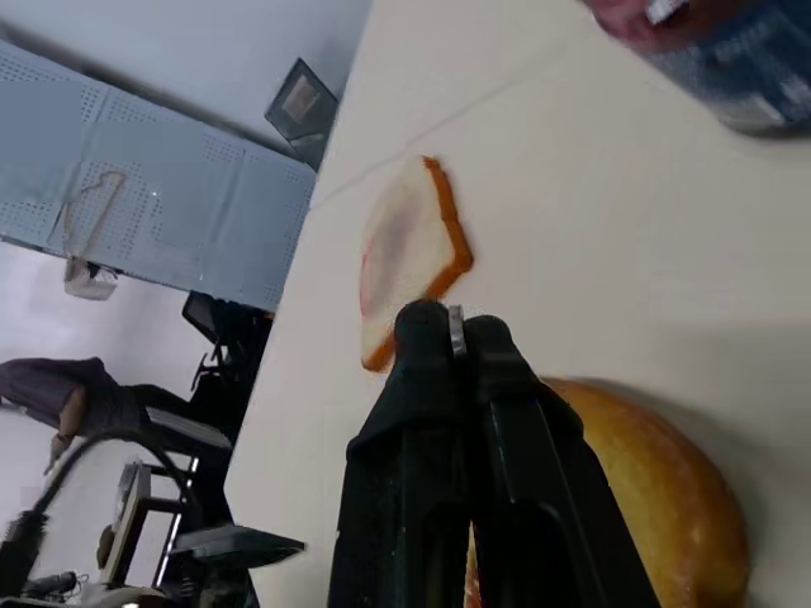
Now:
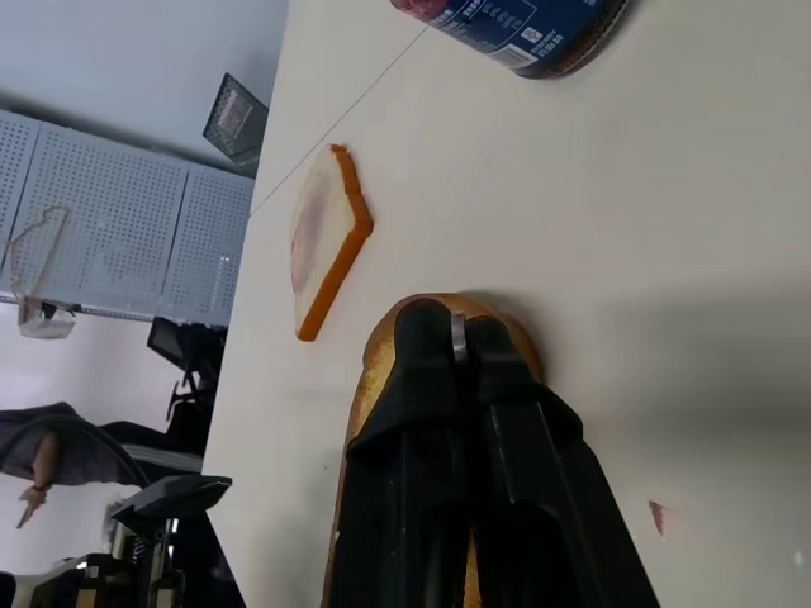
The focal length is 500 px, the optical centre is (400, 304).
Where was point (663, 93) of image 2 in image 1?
out of view
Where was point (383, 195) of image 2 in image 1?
[489, 230]
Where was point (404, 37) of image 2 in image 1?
[532, 51]
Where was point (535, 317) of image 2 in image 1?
[730, 452]
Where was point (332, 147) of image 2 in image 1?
[425, 161]
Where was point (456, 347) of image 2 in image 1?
on the gripper
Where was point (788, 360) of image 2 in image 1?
out of view
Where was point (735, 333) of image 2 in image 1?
out of view
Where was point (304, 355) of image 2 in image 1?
[366, 385]
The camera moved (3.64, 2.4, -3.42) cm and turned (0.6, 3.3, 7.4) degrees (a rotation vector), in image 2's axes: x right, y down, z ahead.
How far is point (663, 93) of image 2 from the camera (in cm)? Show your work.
Match in image 1: out of view, so can't triangulate
Depth by eye ≈ 13.7 cm
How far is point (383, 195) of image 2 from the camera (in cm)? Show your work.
Match in image 1: (489, 230)
Lens distortion: small
Corrected for the turn = (489, 230) rotated by (-0.6, -3.3, -7.4) degrees = (450, 227)
Shift in x = 450 - 383 = 67 px
Pixels from centre = 450 - 400 = 50 px
Depth = (focal length * move right - pixels from centre * move ahead) / shift = (500 * 3.64 - 50 * (-3.42)) / 67 = (1820 - (-171)) / 67 = 1991 / 67 = 29.7 cm
